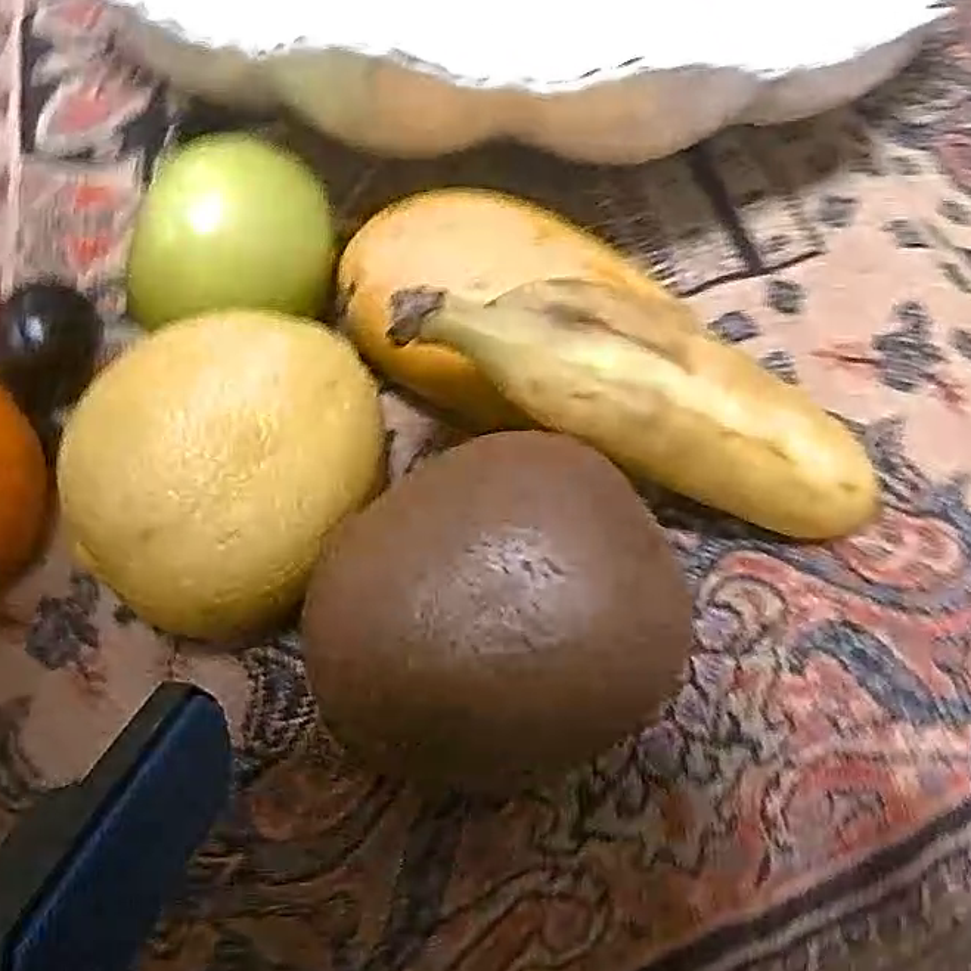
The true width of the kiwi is 60 millimetres.
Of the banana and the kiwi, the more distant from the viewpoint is the banana.
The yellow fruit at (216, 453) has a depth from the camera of 129 millimetres.
